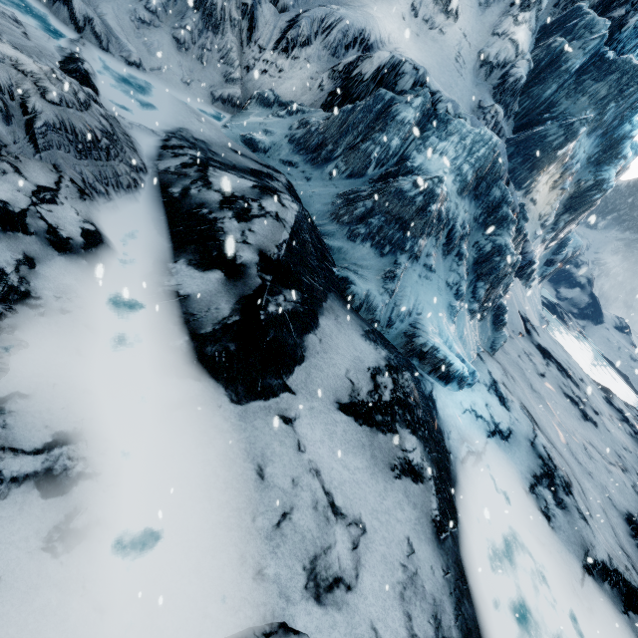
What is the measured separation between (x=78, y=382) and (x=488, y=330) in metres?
13.4

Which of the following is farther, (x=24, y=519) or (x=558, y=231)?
(x=558, y=231)

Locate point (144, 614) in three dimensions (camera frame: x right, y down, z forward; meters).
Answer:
(-1.72, 2.90, 3.13)

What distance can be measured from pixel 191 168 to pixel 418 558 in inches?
337

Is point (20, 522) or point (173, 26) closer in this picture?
point (20, 522)

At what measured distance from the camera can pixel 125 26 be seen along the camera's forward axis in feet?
31.2

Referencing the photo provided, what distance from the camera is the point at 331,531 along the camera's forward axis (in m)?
4.28

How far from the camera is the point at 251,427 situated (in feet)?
15.4

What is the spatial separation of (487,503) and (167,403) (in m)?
7.43

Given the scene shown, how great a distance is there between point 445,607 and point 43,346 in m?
6.49

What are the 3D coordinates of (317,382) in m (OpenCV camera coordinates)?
(-0.03, 1.12, 5.63)

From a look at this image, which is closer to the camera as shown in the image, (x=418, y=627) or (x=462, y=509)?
(x=418, y=627)

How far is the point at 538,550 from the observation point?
7.50 m

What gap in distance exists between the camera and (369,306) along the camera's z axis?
8414 mm

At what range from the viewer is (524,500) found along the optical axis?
27.3 feet

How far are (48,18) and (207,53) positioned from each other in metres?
4.39

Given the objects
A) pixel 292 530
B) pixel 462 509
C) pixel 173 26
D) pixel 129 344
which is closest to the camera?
pixel 292 530

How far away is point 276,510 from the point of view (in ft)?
13.6

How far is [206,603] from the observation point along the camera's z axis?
134 inches

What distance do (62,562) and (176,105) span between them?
442 inches

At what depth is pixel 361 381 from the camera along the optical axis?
614cm

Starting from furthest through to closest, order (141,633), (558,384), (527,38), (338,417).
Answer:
(527,38), (558,384), (338,417), (141,633)

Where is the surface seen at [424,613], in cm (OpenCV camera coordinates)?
(142, 398, 431)
